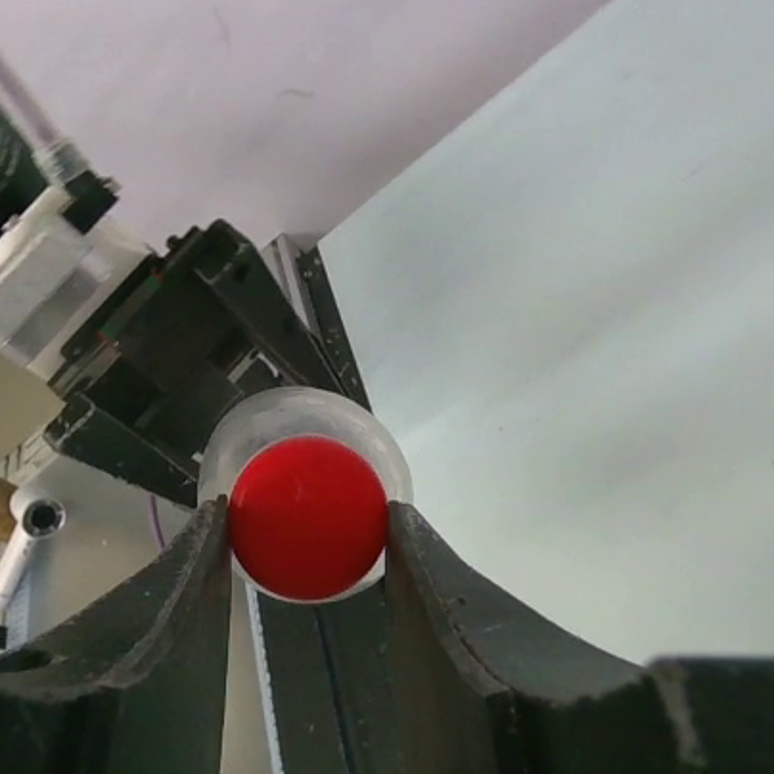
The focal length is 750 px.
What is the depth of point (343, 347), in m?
0.724
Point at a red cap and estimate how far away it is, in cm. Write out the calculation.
Pixel: (307, 500)
Edges: (307, 437), (307, 600)
Span in pixels = 600 - 437 = 163 px
Actual span ≈ 3.2 cm
Depth = focal length · actual span / span in pixels = 750 · 3.2 / 163 = 14.7 cm
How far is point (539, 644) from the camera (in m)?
0.078
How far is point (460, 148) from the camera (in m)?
0.741
